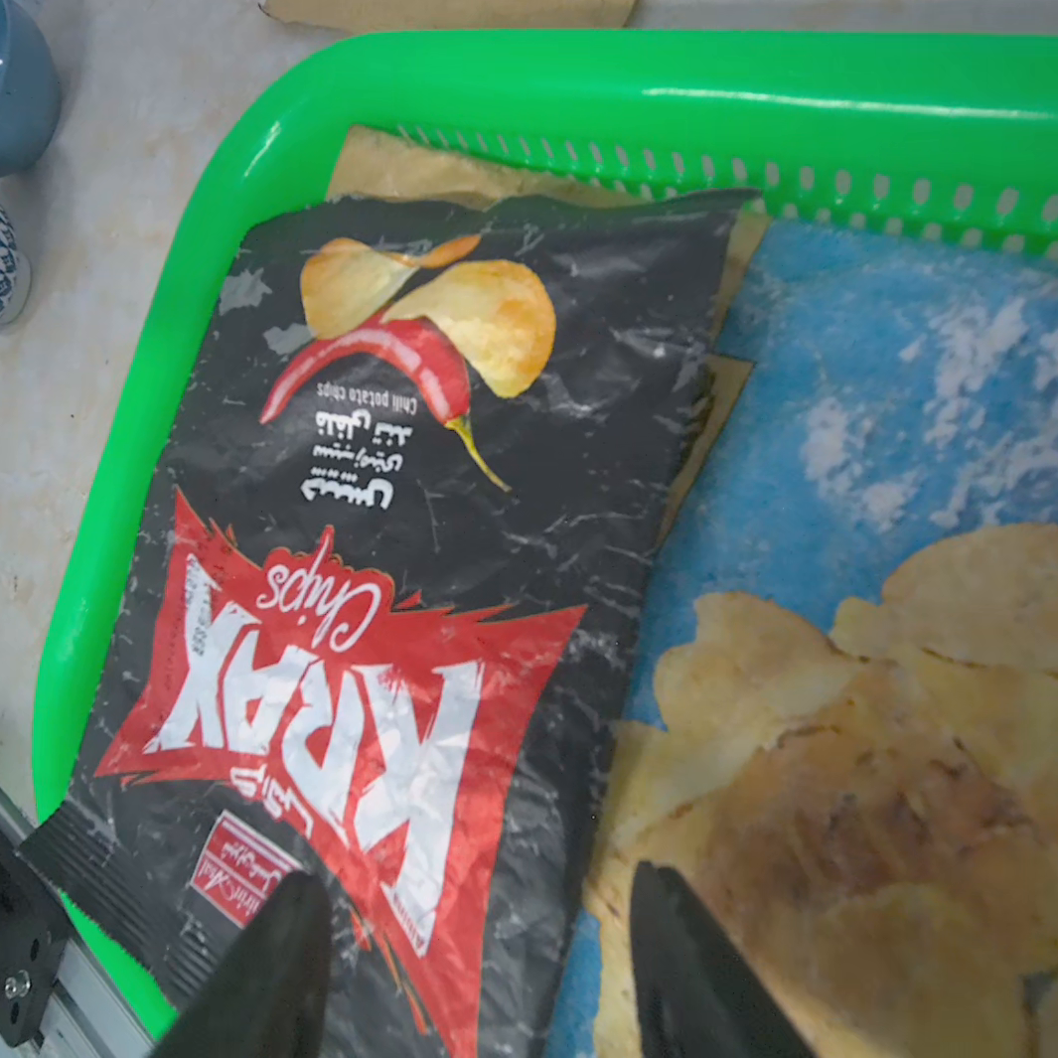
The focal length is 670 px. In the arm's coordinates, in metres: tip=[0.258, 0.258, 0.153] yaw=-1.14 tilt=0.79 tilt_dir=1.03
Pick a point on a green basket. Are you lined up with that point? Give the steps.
Green basket: pixel (882, 88)
Going straight down, the gripper lands at: (574, 822)
Offset right in the picture ≈ 0.058 m
Offset up in the picture ≈ 0.124 m
Picture right, in the arm's axes = (cos(yaw), sin(yaw)) = (cos(-1.14), sin(-1.14)) = (0.418, -0.909)
Picture up, in the arm's axes = (-sin(yaw), cos(yaw)) = (0.909, 0.418)
Move = offset right × picture right + offset up × picture up = 0.058 × (0.418, -0.909) + 0.124 × (0.909, 0.418) = (0.137, -0.001) m
Target = tip + move = (0.258, 0.258) + (0.137, -0.001) = (0.395, 0.257) m
Distance to move = √(0.137² + (-0.001)²) = 0.137 m
Lined up (within 0.02 m)? 0.137 ≥ 0.02, so no
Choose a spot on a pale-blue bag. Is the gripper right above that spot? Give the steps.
Pale-blue bag: pixel (931, 528)
Going straight down, the gripper lands at: (574, 822)
Offset right in the picture ≈ 0.060 m
Offset up in the picture ≈ 0.048 m
Picture right, in the arm's axes = (cos(yaw), sin(yaw)) = (cos(-1.14), sin(-1.14)) = (0.418, -0.909)
Picture up, in the arm's axes = (-sin(yaw), cos(yaw)) = (0.909, 0.418)
Move = offset right × picture right + offset up × picture up = 0.060 × (0.418, -0.909) + 0.048 × (0.909, 0.418) = (0.069, -0.034) m
Target = tip + move = (0.258, 0.258) + (0.069, -0.034) = (0.327, 0.224) m
Distance to move = √(0.069² + (-0.034)²) = 0.077 m
Lined up (within 0.02 m)? 0.077 ≥ 0.02, so no
